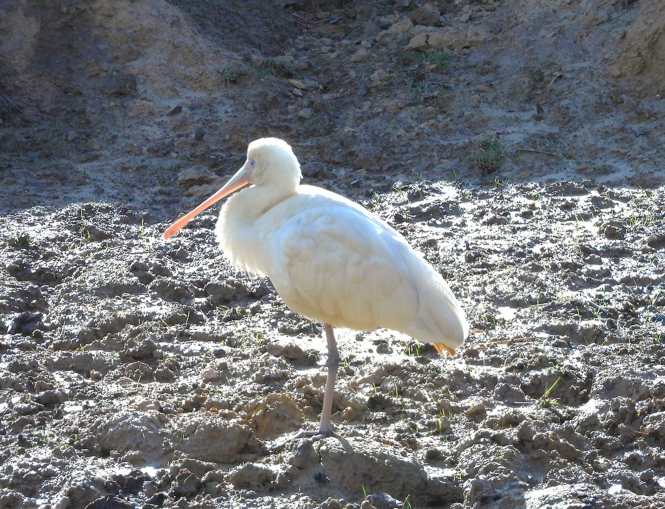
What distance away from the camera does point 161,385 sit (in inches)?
224

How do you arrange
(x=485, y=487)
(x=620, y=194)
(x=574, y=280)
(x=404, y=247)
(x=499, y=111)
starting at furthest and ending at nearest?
(x=499, y=111) → (x=620, y=194) → (x=574, y=280) → (x=404, y=247) → (x=485, y=487)

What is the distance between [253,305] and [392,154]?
3.40 meters

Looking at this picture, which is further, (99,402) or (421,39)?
(421,39)

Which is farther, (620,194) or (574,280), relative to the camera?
(620,194)

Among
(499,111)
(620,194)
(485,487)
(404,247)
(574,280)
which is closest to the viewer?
(485,487)

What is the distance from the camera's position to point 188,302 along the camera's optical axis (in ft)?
23.1

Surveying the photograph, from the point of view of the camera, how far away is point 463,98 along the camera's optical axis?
33.8ft

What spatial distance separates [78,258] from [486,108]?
17.5 ft

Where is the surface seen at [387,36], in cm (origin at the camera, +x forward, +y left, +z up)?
(1184, -80, 315)

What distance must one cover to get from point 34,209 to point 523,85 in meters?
6.05

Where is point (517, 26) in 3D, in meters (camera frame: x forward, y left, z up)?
(11.32, -2.55, 3.15)

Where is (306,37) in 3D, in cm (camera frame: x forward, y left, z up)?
(1235, 40, 326)

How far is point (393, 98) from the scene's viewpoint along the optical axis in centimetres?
1050

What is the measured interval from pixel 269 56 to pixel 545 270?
5.97 metres

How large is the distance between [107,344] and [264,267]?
62.0 inches

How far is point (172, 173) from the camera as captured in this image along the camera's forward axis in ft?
30.5

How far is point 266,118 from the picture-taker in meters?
10.2

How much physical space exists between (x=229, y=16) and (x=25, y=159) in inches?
160

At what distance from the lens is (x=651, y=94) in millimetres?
9914

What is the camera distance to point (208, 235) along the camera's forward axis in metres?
8.17

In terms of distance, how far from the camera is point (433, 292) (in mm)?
5293

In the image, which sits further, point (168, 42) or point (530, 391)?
point (168, 42)
